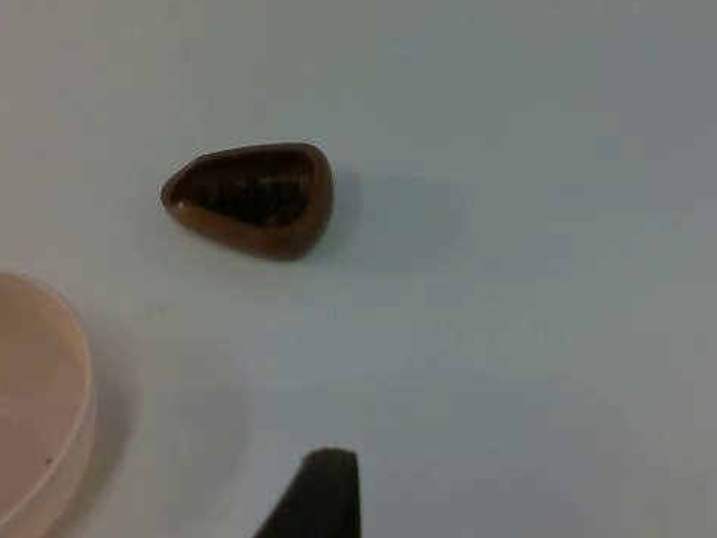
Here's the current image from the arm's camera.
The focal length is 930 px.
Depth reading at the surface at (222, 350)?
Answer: Around 47.3 centimeters
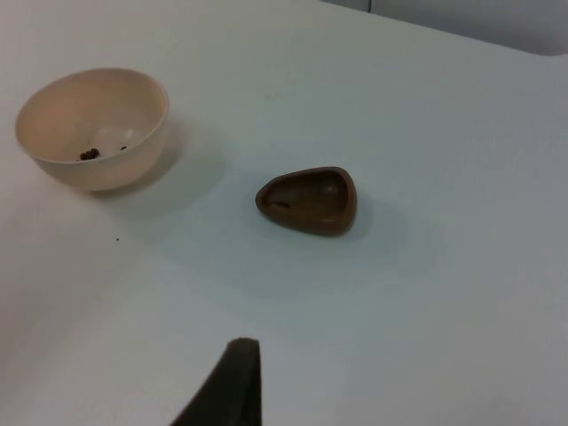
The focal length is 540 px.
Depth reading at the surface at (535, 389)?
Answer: Around 39.7 centimeters
